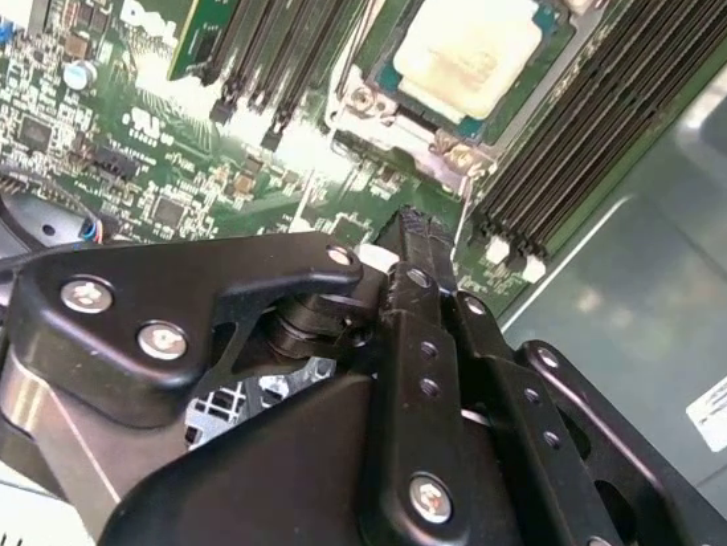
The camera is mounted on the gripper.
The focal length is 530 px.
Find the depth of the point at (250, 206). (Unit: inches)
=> 9.1 inches.
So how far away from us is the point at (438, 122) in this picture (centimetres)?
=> 20.5 centimetres.
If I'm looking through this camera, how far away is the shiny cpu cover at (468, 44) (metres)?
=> 0.185 metres.
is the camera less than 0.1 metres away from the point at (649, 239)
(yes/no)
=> No.
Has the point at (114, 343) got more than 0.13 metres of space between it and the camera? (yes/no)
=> No.
